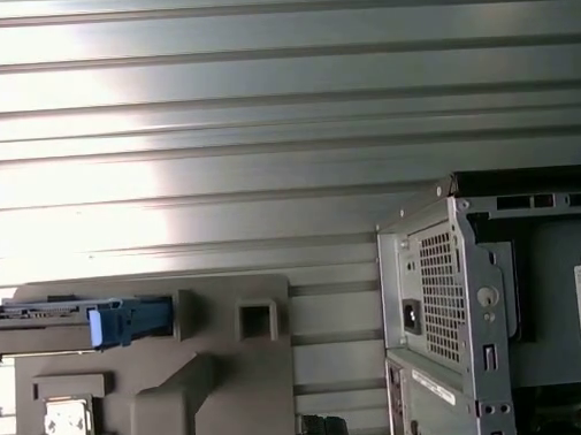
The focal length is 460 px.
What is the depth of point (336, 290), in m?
0.372
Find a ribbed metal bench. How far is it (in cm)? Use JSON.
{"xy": [270, 98], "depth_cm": 37.8}
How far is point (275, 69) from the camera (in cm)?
37.9
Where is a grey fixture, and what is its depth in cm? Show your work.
Location: (214, 360)
Endpoints: (16, 407), (292, 396)
Size in the image = √((292 − 16)² + (407 − 396)²) = 276 px
Physical size ≈ 21.7 cm
Depth = focal length × physical size / size in the image = 460 × 21.7 / 276 = 36.2 cm
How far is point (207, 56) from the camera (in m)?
0.378
